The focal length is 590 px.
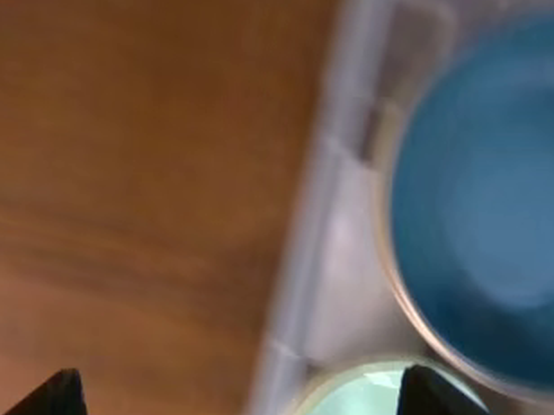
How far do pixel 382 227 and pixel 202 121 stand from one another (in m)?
0.130

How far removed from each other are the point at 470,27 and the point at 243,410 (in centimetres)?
28.3

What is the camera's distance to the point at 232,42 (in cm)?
36.1

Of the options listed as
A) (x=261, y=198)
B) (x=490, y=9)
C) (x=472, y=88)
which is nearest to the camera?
(x=472, y=88)

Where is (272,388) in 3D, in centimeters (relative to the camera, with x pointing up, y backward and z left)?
(-10.9, -35.3, 0.3)

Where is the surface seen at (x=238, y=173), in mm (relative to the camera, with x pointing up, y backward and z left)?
(21, -357, 24)

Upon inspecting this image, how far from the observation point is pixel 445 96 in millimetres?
324

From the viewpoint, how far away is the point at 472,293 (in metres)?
0.353

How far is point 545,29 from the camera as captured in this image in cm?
31.1

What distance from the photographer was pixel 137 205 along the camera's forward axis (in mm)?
346

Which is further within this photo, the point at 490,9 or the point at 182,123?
the point at 490,9

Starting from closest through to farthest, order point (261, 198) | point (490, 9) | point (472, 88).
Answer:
point (472, 88)
point (261, 198)
point (490, 9)

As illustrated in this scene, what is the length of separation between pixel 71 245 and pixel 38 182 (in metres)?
0.042

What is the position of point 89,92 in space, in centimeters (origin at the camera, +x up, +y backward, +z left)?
(6.9, -34.5, 11.4)

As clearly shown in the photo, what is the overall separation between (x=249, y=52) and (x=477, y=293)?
0.201 m

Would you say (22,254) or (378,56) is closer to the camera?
(22,254)

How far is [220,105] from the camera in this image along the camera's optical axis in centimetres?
35.8

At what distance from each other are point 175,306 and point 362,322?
0.375 feet

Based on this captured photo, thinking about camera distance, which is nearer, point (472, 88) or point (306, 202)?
point (472, 88)

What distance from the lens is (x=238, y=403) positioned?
0.350 metres

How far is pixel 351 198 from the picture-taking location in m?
0.367

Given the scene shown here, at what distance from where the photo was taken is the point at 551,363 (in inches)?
13.10

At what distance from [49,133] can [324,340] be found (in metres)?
0.207
